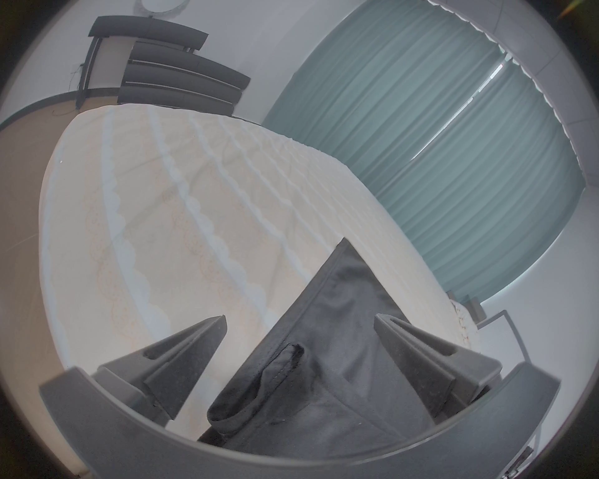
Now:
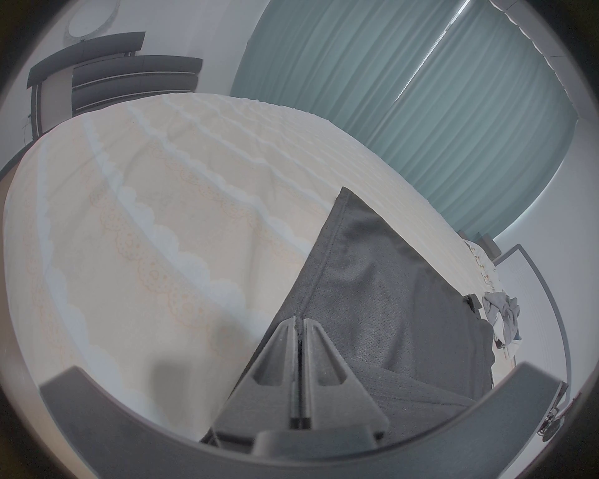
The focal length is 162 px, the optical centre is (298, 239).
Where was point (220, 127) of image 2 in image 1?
[261, 162]
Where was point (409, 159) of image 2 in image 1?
[412, 216]
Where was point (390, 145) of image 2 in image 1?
[398, 199]
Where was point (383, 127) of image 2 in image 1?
[395, 181]
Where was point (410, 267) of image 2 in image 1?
[383, 309]
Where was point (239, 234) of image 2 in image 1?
[267, 257]
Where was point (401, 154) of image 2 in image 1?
[406, 209]
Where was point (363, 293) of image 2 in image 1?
[341, 317]
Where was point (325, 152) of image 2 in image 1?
[337, 201]
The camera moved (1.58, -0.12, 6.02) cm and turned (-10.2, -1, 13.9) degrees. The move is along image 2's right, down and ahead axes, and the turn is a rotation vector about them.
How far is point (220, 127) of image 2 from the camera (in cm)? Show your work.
Match in image 1: (261, 162)
Lens distortion: too large to triangulate
Estimated depth ≈ 21.9 cm
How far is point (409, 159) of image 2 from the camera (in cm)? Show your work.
Match in image 1: (412, 216)
Lens distortion: too large to triangulate
Estimated depth ≈ 117.0 cm
